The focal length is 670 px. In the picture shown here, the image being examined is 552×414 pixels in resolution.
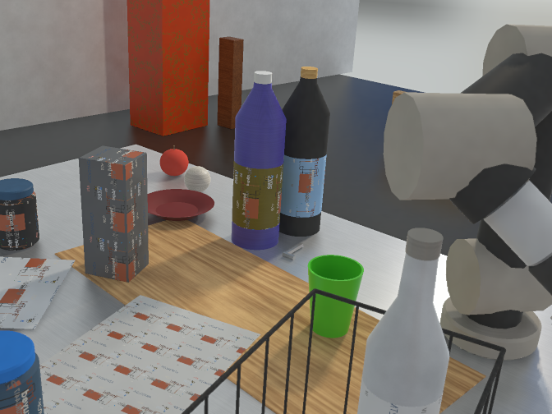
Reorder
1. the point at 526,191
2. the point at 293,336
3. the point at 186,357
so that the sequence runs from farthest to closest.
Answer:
1. the point at 293,336
2. the point at 186,357
3. the point at 526,191

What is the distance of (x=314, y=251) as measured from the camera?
3.997 ft

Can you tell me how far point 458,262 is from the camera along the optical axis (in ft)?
3.138

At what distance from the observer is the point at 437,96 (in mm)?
659

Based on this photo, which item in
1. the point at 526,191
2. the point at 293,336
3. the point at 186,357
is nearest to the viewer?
the point at 526,191

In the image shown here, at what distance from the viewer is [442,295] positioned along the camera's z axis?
1096mm

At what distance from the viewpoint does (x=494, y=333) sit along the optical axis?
93.1cm

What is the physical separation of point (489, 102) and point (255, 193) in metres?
0.573

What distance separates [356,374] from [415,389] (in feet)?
0.984

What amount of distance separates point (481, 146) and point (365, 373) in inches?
9.46

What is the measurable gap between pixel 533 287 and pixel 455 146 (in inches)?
14.71

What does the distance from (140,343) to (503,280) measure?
50.0cm

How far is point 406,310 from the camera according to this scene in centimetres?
58.6

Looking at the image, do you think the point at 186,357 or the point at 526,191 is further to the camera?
the point at 186,357

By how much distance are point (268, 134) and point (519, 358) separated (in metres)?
0.525

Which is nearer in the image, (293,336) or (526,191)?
(526,191)

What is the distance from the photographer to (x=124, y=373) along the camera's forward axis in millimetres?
859

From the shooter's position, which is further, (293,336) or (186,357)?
(293,336)

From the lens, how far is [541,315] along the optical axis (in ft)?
3.454

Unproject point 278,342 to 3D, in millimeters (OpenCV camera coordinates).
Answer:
(4, 190, 943)

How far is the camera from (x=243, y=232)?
1.203 metres

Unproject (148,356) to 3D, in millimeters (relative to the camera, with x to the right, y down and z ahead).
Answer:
(-170, 198, 895)

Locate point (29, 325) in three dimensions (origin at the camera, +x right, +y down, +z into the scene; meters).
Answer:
(-0.344, 0.166, 0.946)
